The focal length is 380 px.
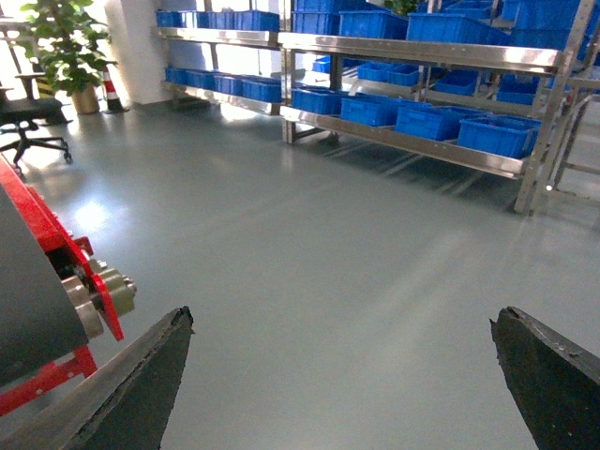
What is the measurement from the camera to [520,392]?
0.296ft

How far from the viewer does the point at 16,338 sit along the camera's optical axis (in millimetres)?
411

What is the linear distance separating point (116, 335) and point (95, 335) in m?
0.026

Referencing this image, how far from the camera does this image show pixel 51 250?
0.551 m

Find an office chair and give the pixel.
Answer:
[33, 116]

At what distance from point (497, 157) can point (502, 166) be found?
5.4 centimetres

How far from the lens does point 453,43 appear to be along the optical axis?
2025 millimetres

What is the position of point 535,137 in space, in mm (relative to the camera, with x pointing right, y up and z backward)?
(1350, 565, -2190)

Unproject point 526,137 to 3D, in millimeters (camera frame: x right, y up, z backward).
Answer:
(1221, 532, -2065)

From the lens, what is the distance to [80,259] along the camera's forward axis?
19.90 inches

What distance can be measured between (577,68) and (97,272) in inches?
101.51

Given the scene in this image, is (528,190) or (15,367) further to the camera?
(528,190)

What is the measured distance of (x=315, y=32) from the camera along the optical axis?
8.529 feet

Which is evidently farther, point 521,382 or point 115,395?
point 521,382

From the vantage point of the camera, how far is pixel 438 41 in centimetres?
212.7

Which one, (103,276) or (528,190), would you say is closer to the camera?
(103,276)

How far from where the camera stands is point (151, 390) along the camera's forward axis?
78 mm

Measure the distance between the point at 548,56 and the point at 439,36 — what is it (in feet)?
1.957
